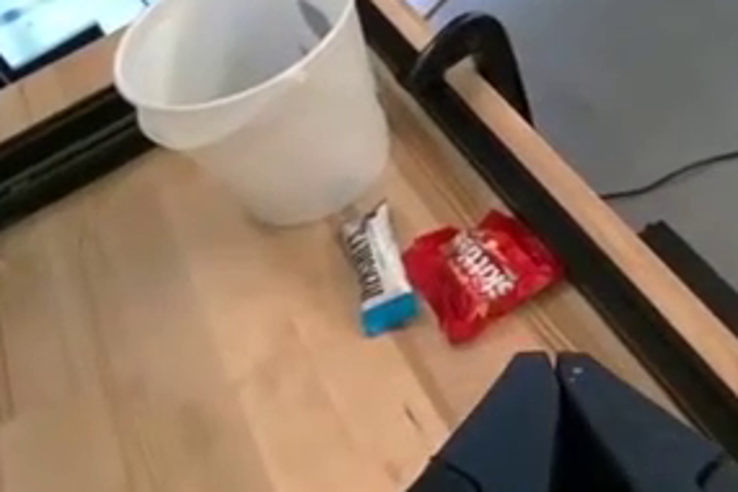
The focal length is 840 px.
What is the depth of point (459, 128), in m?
0.534
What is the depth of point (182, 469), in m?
0.434
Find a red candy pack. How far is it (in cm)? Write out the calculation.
Position in the image: (480, 270)
Edges: (426, 299), (528, 234)
Apparent size = √((528 − 426)² + (299 − 234)²) = 121 px
Physical size ≈ 6.6 cm
Distance = focal length × physical size / apparent size = 840 × 6.6 / 121 = 45.8 cm
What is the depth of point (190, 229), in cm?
54.9
